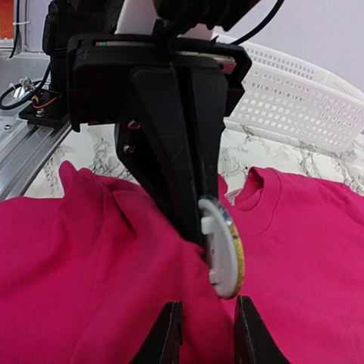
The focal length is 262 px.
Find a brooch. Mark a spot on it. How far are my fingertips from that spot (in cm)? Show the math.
Where the fingertips would meet: pixel (202, 312), depth ≈ 9.4 cm
Brooch: pixel (221, 258), depth ≈ 9.2 cm
Forward = object depth − fingertip depth = 9.2 − 9.4 = -0.2 cm
Right of the fingertips ≈ 0.7 cm
Down from the fingertips ≈ -2.4 cm
Straight-line distance = √(forward² + right² + down²) = √((-0.2)² + 0.7² + (-2.4)²) = 2.5 cm
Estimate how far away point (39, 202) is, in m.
0.189
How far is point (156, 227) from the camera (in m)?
0.121
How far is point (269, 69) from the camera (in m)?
0.291
